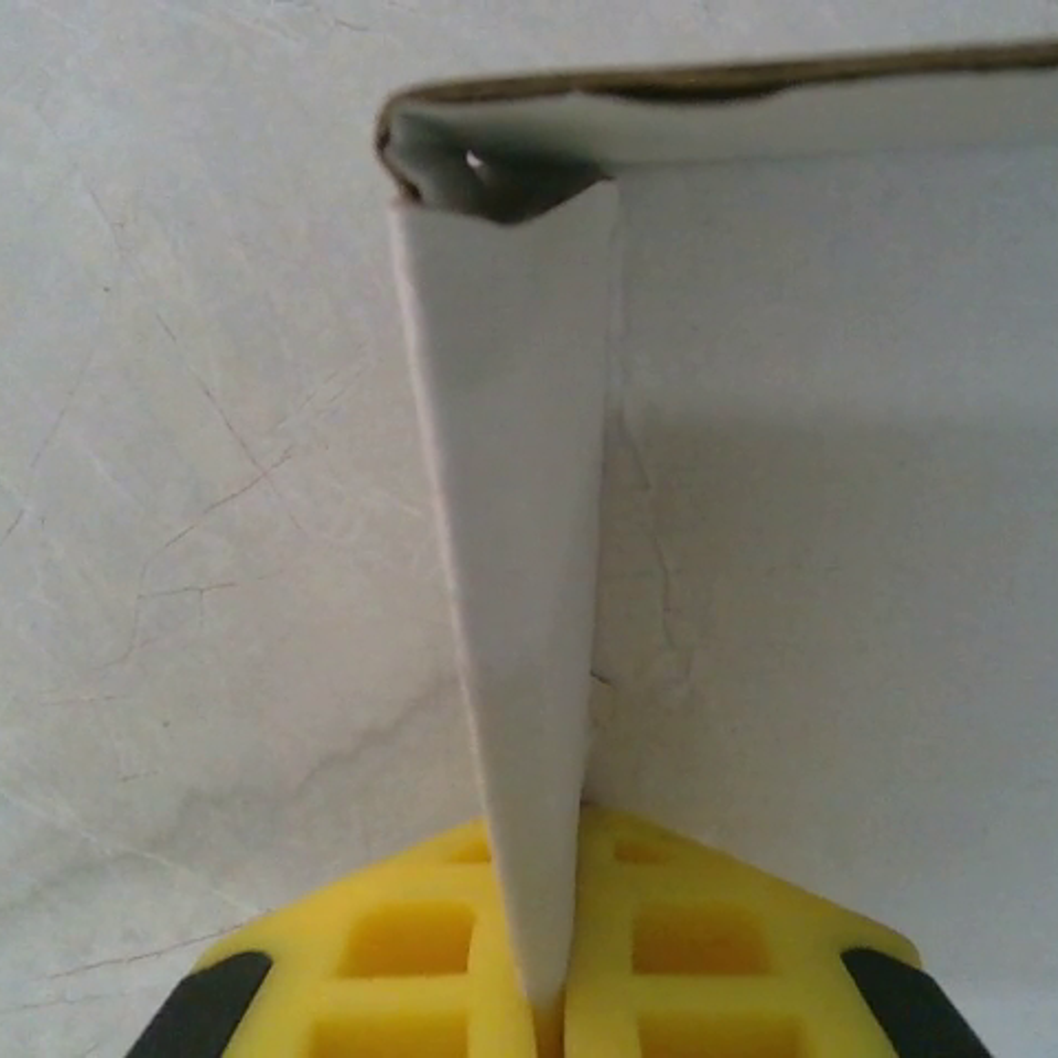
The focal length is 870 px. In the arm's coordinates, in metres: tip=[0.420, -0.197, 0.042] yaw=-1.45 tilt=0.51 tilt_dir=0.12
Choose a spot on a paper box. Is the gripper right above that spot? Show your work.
Paper box: at (862, 358)
Going straight down, the gripper lands at: (551, 803)
Error right in the image ≈ 0.041 m
Error up in the image ≈ 0.059 m
Image right, in the arm's axes = (cos(yaw), sin(yaw)) = (cos(-1.45), sin(-1.45)) = (0.121, -0.993)
Image up, in the arm's axes = (-sin(yaw), cos(yaw)) = (0.993, 0.121)
Move = error right × image right + error up × image up = 0.041 × (0.121, -0.993) + 0.059 × (0.993, 0.121) = (0.064, -0.034) m
Goal = tip + move = (0.420, -0.197) + (0.064, -0.034) = (0.484, -0.231) m
Length of the move = √(0.064² + (-0.034)²) = 0.072 m
Lined up (within 0.02 m)? 0.072 ≥ 0.02, so no
